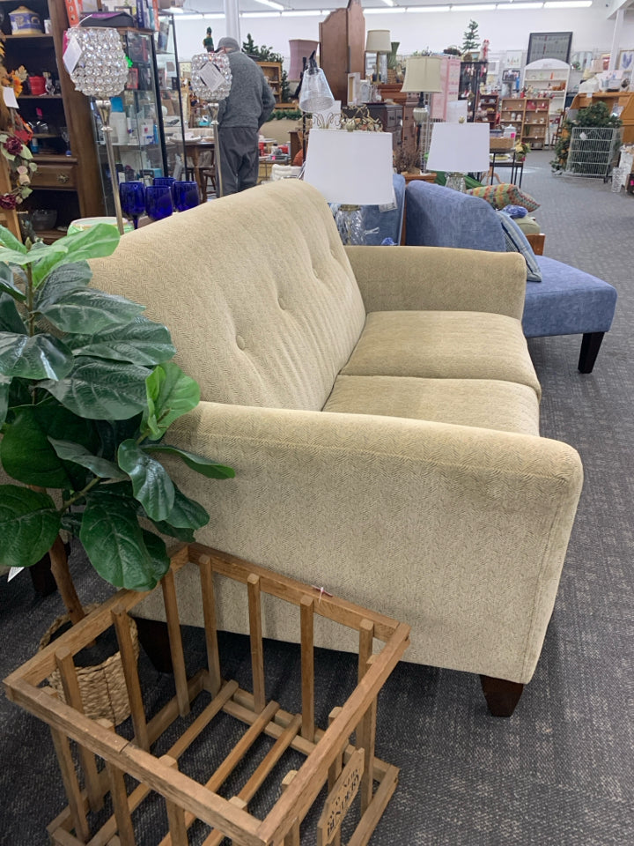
Straight-line distance, the wooden sofa foot at <155, 642> to the woven wicker basket at <98, 679>: 0.21 m.
Weighing the woven wicker basket at <98, 679> against the sofa seat cushion at <439, 401> for camera distance, the nearer is the woven wicker basket.
Weighing the blue throw pillow at <519, 246> against the wooden sofa foot at <155, 642> for camera distance, the nearer is the wooden sofa foot.
The range from the camera to the table lamp at <99, 83> is 2.49 m.
The straight-line distance between the sofa seat cushion at <439, 401> and the blue throw pillow at <519, 246> is 1.45 m.
The scene depth at the spot at <531, 636> is 1.91 m.
The spot at <255, 541> lies at a distance from the table lamp at <99, 83> of about 1.34 m.
